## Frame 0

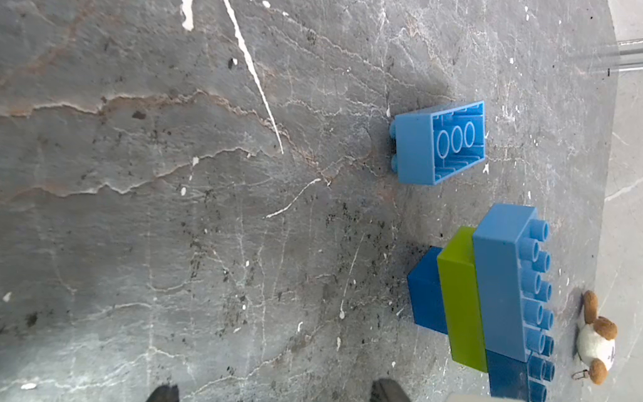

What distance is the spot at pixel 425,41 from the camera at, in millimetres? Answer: 238
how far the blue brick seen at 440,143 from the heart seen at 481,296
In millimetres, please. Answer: 72
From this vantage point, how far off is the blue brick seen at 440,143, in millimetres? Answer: 215
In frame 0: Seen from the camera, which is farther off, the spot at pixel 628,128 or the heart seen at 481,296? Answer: spot at pixel 628,128
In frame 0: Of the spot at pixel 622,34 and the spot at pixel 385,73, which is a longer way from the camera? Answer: spot at pixel 622,34
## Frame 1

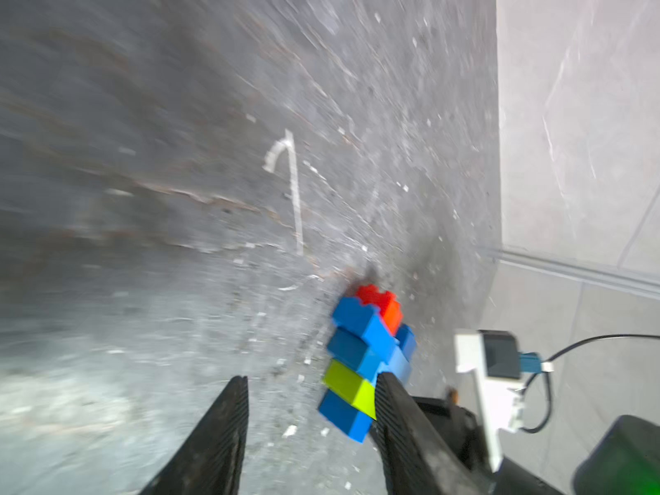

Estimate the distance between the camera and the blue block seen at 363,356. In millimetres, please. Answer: 212
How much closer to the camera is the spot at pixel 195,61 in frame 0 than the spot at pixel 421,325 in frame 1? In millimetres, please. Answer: 267
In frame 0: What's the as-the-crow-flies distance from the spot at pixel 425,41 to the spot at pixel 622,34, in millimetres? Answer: 702
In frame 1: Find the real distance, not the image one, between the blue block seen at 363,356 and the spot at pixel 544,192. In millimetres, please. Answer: 628
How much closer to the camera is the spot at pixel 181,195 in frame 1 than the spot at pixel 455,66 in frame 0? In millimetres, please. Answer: 155
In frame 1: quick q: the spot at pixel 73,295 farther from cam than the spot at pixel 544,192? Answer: No.
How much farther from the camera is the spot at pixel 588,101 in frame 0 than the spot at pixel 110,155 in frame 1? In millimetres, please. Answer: 489
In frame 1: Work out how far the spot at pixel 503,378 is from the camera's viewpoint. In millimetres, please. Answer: 227
